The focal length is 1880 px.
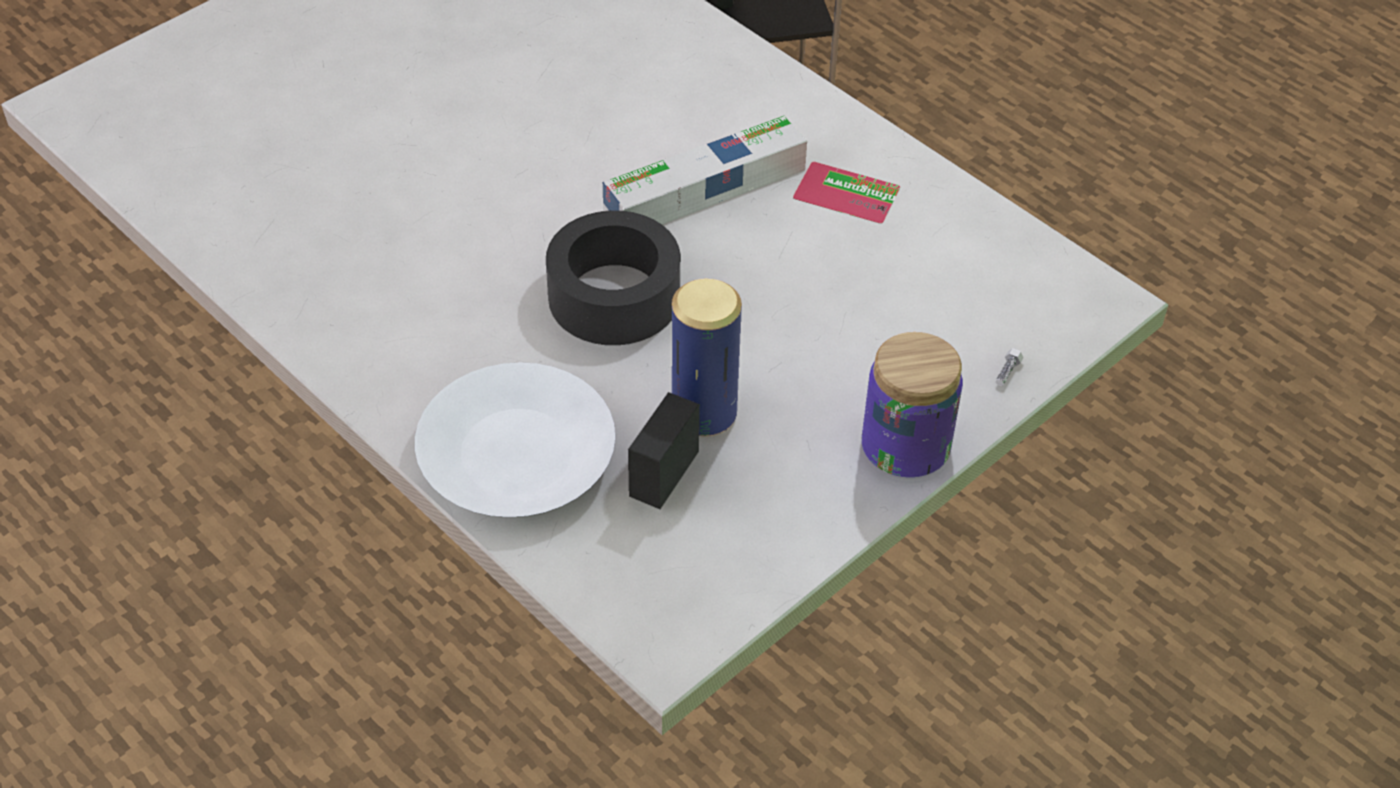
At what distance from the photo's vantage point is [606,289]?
154.8 cm

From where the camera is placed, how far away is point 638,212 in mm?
1640

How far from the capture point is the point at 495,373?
1524 millimetres

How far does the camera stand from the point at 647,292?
1546 millimetres

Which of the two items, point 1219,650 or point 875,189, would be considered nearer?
point 875,189

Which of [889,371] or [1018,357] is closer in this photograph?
[889,371]

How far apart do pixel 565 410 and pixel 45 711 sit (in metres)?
1.094

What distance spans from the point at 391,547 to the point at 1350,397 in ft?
4.411

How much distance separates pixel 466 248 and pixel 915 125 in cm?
150.0

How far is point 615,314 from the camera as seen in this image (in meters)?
1.543

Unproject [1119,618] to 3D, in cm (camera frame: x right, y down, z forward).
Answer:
(53.4, 28.6, 239.1)

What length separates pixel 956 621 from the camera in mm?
2384

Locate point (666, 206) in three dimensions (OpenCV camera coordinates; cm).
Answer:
(-2.9, -16.5, 165.3)

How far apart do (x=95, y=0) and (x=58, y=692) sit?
138.6 centimetres

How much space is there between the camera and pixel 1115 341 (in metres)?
1.583

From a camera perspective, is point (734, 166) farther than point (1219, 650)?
No

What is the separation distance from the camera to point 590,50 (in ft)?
5.989
